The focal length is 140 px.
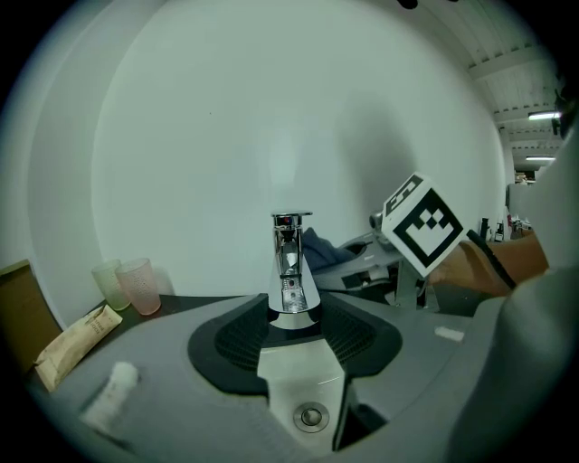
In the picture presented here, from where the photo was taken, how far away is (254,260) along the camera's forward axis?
25.4 cm

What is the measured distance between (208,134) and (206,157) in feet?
0.160

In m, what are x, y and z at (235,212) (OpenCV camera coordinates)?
(-0.100, -0.032, 0.236)

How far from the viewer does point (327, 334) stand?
81 mm

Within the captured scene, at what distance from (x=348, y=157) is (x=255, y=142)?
190 mm

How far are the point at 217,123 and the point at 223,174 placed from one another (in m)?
0.108

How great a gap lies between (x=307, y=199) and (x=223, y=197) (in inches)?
6.07

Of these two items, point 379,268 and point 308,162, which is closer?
point 379,268

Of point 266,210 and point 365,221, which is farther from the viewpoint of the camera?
point 365,221

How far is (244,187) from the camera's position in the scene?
233 millimetres

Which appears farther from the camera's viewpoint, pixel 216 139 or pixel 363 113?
pixel 363 113

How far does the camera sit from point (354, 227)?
28.1 cm

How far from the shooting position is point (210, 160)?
21.3 centimetres

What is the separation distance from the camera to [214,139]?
8.20 inches

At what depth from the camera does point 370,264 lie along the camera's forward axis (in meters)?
0.132

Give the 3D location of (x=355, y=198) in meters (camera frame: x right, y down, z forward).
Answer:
(0.137, -0.068, 0.272)

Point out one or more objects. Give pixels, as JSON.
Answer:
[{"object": "drain", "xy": [311, 415]}]

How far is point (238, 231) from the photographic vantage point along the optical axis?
241 mm
